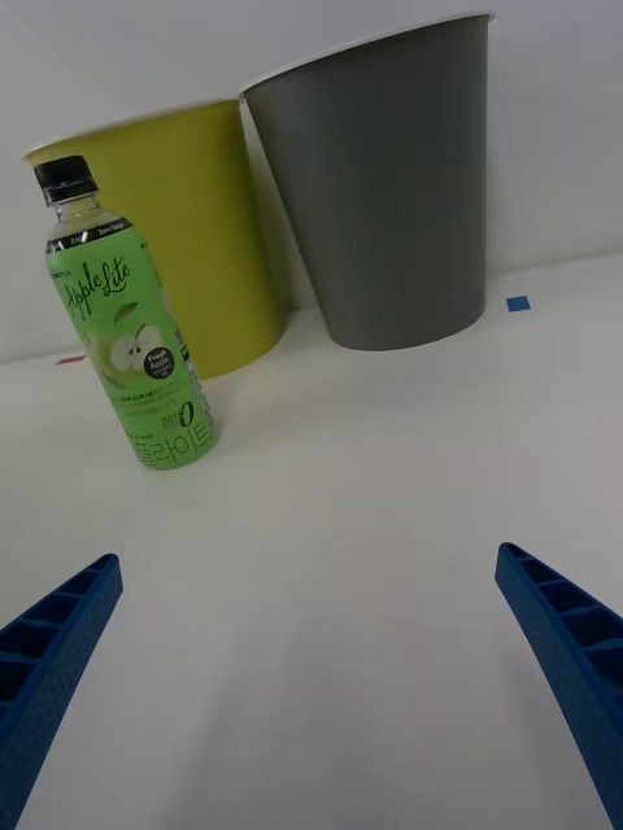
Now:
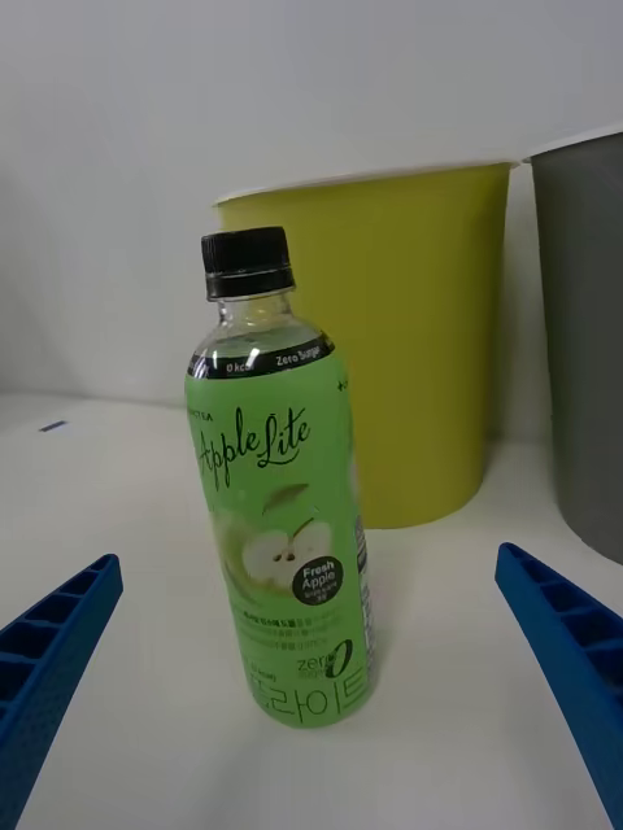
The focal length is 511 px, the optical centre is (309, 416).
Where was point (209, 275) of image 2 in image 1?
[44, 190]
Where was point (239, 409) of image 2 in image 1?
[84, 262]
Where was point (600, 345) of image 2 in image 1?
[307, 211]
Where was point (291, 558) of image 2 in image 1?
[139, 350]
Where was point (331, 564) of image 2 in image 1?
[164, 352]
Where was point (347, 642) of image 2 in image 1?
[188, 403]
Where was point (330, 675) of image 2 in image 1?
[183, 424]
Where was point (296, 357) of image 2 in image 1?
[110, 228]
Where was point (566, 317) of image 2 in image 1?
[287, 198]
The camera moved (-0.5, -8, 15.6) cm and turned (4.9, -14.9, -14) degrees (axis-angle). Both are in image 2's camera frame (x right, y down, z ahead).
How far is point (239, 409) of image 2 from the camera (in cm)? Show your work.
Same point in image 1: (84, 262)
Lens distortion: small
Corrected for the turn = (84, 262) rotated by (-4.9, 14.9, 14) degrees = (265, 287)
Shift in y = 287 - 409 = -122 px
Pixels from centre = 287 - 416 = -129 px
Depth = (focal length * move down - pixels from centre * move ahead) / shift = (511 * (-8) - (-129) * 15.6) / (-122) = (-4088 - (-2012.4)) / (-122) = -2075.6 / (-122) = 17.0 cm
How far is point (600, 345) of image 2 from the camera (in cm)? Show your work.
Same point in image 1: (307, 211)
Lens distortion: small
Corrected for the turn = (307, 211) rotated by (-4.9, 14.9, 14) degrees = (486, 274)
Shift in x = 486 - 600 = -114 px
Pixels from centre = 486 - 309 = 177 px
Depth = (focal length * move right - pixels from centre * move ahead) / shift = (511 * (-0.5) - 177 * 15.6) / (-114) = (-255.5 - 2761.2) / (-114) = -3016.7 / (-114) = 26.5 cm
